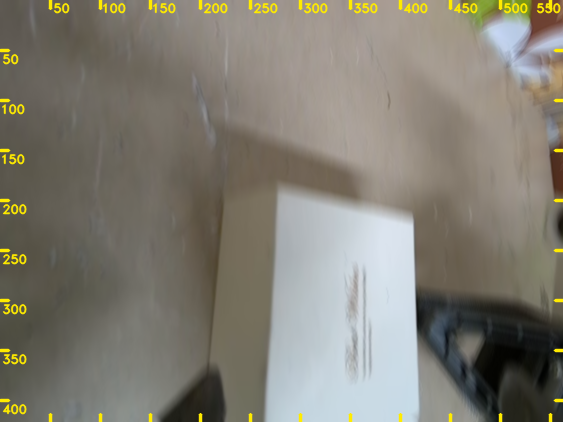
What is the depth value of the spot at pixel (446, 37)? 0.318 m, roughly.
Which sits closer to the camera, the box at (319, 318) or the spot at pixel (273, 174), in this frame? It's the box at (319, 318).
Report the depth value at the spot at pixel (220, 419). About 0.103 m from the camera.
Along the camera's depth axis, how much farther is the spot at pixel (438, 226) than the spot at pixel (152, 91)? Looks like 0.127 m.
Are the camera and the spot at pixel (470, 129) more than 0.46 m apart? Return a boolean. False
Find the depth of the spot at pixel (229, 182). Roughly 0.158 m.
